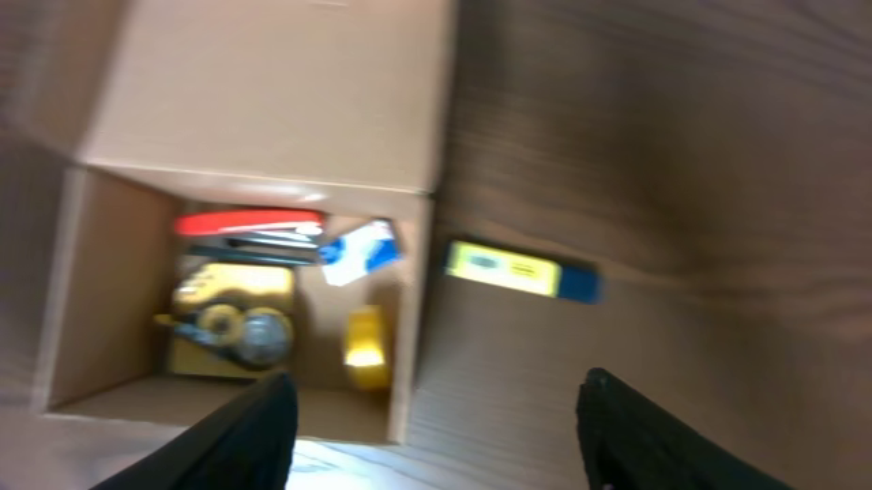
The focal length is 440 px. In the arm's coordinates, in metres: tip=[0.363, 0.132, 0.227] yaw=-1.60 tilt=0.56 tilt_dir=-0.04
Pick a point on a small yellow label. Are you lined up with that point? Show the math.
Small yellow label: pixel (483, 264)
Spot straight below the gripper: (430, 330)
Gap right in the image ≈ 0.038 m
Gap up in the image ≈ 0.048 m
Image right, in the arm's axes = (cos(yaw), sin(yaw)) = (cos(-1.60), sin(-1.60)) = (-0.029, -1.000)
Image up, in the arm's axes = (-sin(yaw), cos(yaw)) = (1.000, -0.029)
Move = gap right * image right + gap up * image up = 0.038 * (-0.029, -1.000) + 0.048 * (1.000, -0.029) = (0.047, -0.039) m
Goal = tip + move = (0.363, 0.132) + (0.047, -0.039) = (0.410, 0.093) m
Length of the move = sqrt(0.047^2 + (-0.039)^2) = 0.061 m
Lined up (within 0.02 m)? 0.061 >= 0.02, so no
